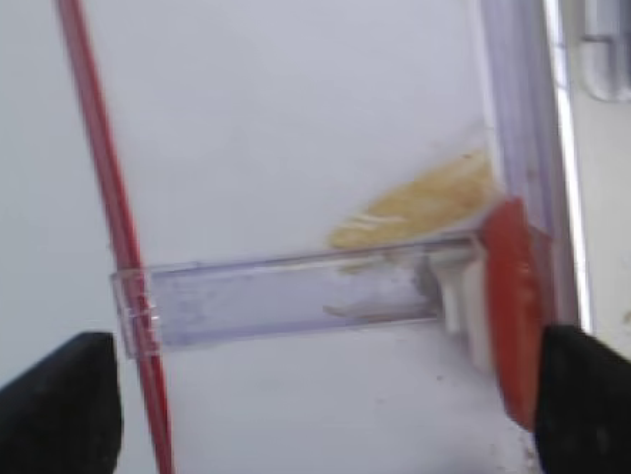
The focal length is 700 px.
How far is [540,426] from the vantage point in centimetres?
11.9

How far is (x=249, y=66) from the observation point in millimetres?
282

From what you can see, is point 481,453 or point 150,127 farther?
point 481,453

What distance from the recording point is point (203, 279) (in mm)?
304

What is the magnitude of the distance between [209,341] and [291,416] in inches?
1.96

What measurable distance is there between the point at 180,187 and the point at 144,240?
0.029 metres

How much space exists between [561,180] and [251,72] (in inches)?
5.21

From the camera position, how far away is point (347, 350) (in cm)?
30.6

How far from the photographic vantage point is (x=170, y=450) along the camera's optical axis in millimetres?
325

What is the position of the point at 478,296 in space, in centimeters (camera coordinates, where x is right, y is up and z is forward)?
(5.7, -2.0, 24.2)

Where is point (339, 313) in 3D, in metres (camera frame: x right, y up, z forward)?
(0.010, -0.033, 0.303)

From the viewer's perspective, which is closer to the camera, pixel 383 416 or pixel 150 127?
pixel 150 127

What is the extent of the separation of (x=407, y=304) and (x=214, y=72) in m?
0.126

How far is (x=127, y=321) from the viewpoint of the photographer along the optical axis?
0.312 m

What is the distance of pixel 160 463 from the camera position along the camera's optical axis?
0.326 m

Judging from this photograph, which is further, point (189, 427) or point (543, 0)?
point (189, 427)

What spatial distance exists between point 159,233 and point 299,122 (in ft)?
0.254

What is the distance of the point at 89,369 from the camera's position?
0.351ft

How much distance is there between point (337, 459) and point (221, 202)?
127 mm

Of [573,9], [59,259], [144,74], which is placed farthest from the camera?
[59,259]

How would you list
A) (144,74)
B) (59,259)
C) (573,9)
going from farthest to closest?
(59,259) → (144,74) → (573,9)

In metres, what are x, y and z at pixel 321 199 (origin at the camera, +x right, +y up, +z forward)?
(0.003, 0.016, 0.292)

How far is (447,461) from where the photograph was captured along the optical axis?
314mm
